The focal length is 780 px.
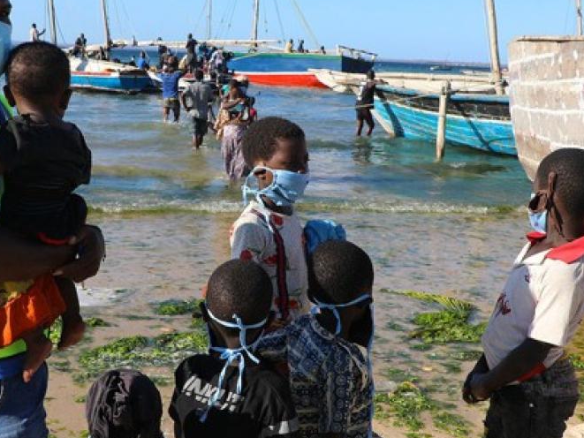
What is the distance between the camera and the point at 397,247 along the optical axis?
8.96 meters

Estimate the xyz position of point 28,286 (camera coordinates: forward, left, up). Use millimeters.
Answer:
(2013, 683, -176)

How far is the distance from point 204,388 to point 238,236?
0.77m

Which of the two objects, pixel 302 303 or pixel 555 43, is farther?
pixel 555 43

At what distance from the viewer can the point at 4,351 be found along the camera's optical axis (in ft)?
6.51

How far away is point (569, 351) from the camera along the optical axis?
5.40 m

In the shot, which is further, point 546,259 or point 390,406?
point 390,406

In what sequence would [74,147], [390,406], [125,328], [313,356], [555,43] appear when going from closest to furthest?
[74,147] → [313,356] → [390,406] → [125,328] → [555,43]

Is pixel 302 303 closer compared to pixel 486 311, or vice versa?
pixel 302 303

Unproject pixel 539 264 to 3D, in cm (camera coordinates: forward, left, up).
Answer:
(275, -86, -16)

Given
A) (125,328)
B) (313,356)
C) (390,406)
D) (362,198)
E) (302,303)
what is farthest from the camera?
(362,198)

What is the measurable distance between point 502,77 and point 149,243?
49.9ft

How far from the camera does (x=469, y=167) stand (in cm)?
1698

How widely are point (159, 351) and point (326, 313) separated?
9.65ft

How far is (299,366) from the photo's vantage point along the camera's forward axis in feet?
8.09

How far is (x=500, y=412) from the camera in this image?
9.76 feet

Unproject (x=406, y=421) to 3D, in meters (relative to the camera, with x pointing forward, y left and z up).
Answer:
(4.30, -0.62, -1.10)

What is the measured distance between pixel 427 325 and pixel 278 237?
128 inches

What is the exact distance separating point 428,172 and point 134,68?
73.3ft

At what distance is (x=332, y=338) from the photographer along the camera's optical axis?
249 centimetres

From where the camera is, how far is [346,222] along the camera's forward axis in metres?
10.5

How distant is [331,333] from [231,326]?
338 millimetres

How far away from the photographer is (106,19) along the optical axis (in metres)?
45.7
